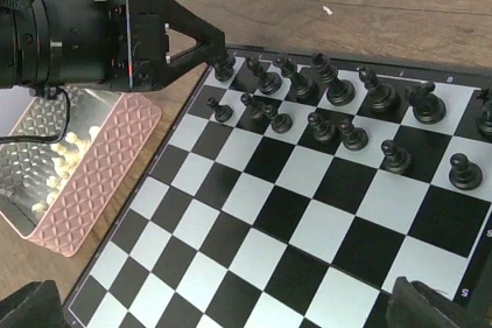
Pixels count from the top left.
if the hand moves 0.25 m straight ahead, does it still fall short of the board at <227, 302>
No
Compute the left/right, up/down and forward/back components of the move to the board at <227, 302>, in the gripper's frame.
Right 0.003 m; down 0.140 m; forward 0.146 m
